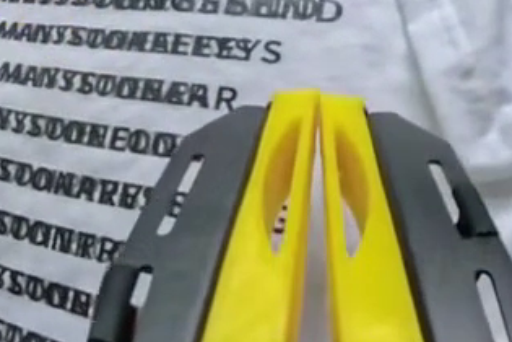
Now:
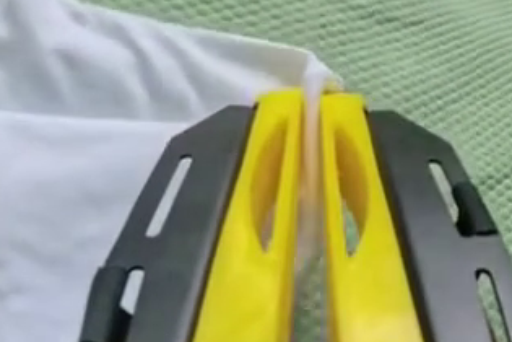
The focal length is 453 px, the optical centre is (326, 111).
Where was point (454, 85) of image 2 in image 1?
out of view
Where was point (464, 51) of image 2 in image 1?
out of view
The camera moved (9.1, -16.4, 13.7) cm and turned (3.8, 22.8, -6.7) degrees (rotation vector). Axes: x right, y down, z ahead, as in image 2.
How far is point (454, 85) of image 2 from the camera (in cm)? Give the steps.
In image 1: out of view, so can't triangulate
Estimated depth ≈ 29.4 cm
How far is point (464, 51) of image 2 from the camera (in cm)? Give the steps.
In image 1: out of view, so can't triangulate
Estimated depth ≈ 31.7 cm
